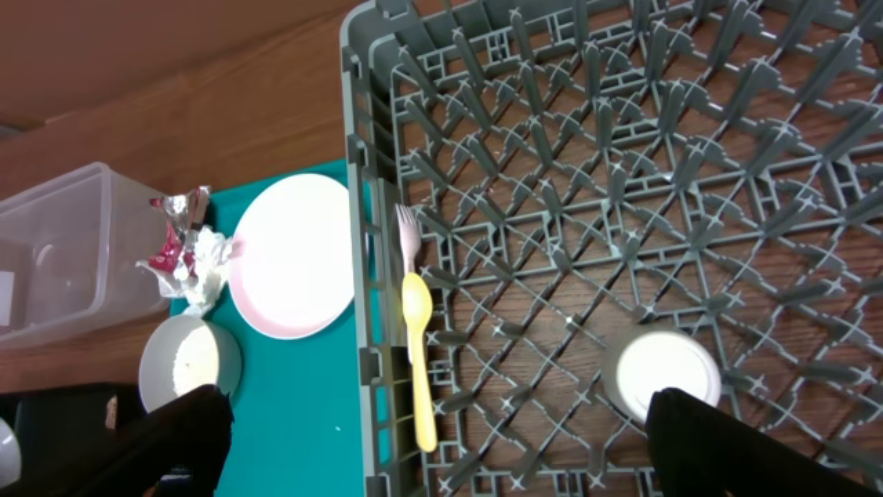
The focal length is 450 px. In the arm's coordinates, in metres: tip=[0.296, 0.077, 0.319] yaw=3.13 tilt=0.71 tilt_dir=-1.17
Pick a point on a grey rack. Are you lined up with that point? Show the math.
Grey rack: pixel (624, 145)
Going straight down, the gripper lands at: (558, 360)
Error right in the image ≈ 0.067 m
Error up in the image ≈ 0.190 m
Image right, in the arm's axes = (cos(yaw), sin(yaw)) = (cos(3.13), sin(3.13)) = (-1.000, 0.012)
Image up, in the arm's axes = (-sin(yaw), cos(yaw)) = (-0.012, -1.000)
Move = error right × image right + error up × image up = 0.067 × (-1.000, 0.012) + 0.190 × (-0.012, -1.000) = (-0.069, -0.189) m
New position = tip + move = (0.296, 0.077) + (-0.069, -0.189) = (0.227, -0.112) m
Length of the move = √((-0.069)² + (-0.189)²) = 0.201 m
Lined up (within 0.02 m)? 0.201 ≥ 0.02, so no
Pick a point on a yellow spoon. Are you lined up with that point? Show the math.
Yellow spoon: pixel (415, 291)
Going straight down, the gripper lands at: (558, 360)
Error right in the image ≈ -0.118 m
Error up in the image ≈ 0.059 m
Image right, in the arm's axes = (cos(yaw), sin(yaw)) = (cos(3.13), sin(3.13)) = (-1.000, 0.012)
Image up, in the arm's axes = (-sin(yaw), cos(yaw)) = (-0.012, -1.000)
Move = error right × image right + error up × image up = -0.118 × (-1.000, 0.012) + 0.059 × (-0.012, -1.000) = (0.117, -0.060) m
New position = tip + move = (0.296, 0.077) + (0.117, -0.060) = (0.413, 0.017) m
Length of the move = √(0.117² + (-0.060)²) = 0.131 m
Lined up (within 0.02 m)? 0.131 ≥ 0.02, so no
